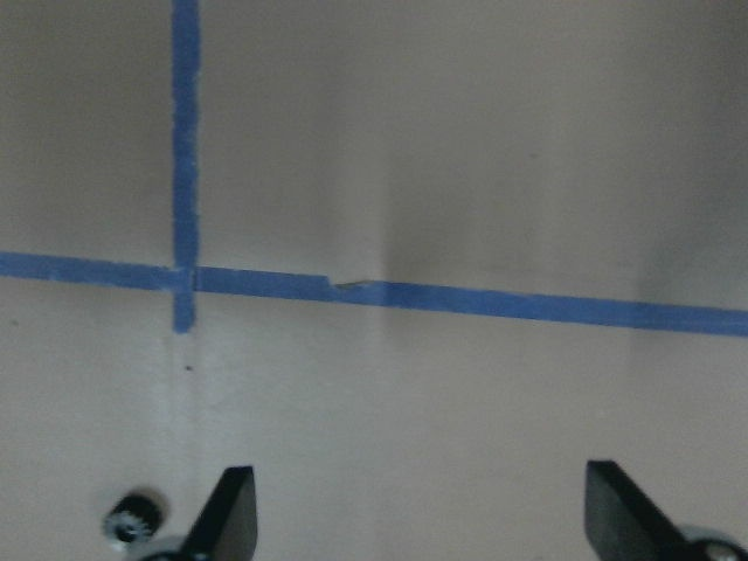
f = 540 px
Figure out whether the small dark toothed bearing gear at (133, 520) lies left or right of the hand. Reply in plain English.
For alignment with the small dark toothed bearing gear at (133, 520), the direction of travel is left.
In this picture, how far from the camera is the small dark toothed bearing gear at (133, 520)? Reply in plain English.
Measured from the camera, the small dark toothed bearing gear at (133, 520) is 22 cm away.
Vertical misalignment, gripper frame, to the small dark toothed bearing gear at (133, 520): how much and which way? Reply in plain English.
Relative to where the jaws point in the wrist view, the small dark toothed bearing gear at (133, 520) is 5 cm down.
